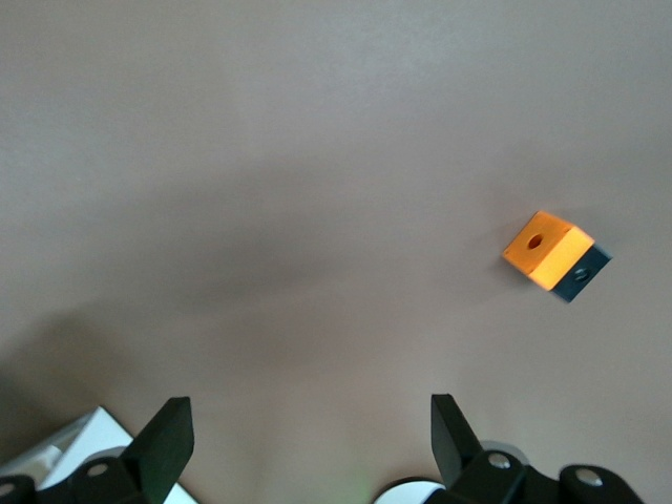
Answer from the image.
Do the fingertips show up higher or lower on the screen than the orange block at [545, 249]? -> The fingertips are lower in the image.
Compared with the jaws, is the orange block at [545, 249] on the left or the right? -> I'd say right.
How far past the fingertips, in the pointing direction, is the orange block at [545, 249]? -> 293 mm.
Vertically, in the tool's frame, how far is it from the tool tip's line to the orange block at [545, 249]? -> Nudge it 31 mm up.
